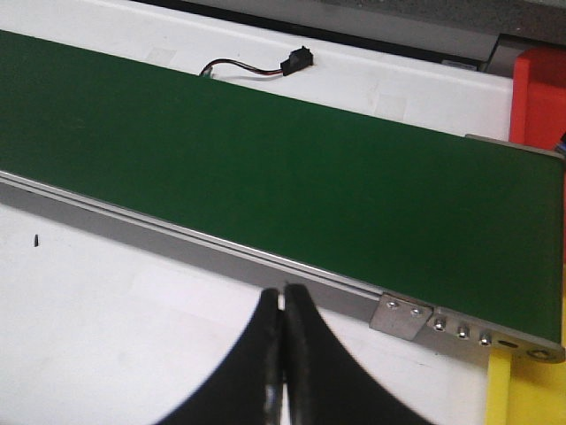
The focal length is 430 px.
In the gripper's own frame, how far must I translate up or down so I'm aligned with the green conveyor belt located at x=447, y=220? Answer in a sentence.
Go 5.2 cm down.
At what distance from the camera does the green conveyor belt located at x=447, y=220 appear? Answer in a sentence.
The depth is 31.5 cm.
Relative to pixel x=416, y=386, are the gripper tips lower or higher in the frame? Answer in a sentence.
The gripper tips are higher in the frame.
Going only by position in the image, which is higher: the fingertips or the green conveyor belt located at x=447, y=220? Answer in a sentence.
The green conveyor belt located at x=447, y=220 is higher in the image.
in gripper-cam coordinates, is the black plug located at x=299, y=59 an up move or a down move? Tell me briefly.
Should be up.
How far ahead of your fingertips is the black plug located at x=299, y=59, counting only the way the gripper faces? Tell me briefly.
Around 42.7 cm to go.
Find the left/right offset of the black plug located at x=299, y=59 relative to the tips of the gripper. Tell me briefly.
Estimate: 1.6 cm right.
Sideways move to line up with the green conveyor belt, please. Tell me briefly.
11.6 cm right, more or less.
